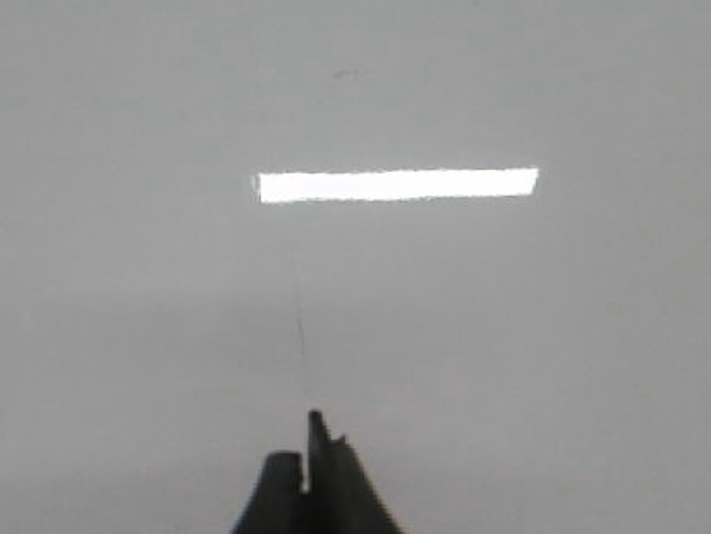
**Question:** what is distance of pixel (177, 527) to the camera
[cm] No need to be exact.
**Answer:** 32 cm, roughly.

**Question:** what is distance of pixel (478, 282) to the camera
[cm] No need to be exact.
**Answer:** 32 cm, roughly.

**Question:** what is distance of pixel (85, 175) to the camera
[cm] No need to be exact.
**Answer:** 31 cm, roughly.

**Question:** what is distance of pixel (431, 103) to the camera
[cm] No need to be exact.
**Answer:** 31 cm, roughly.

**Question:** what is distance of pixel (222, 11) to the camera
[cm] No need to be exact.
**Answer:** 31 cm, roughly.

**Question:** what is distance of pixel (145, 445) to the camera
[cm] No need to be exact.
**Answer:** 32 cm, roughly.

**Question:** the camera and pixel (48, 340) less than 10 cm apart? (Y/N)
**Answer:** N.

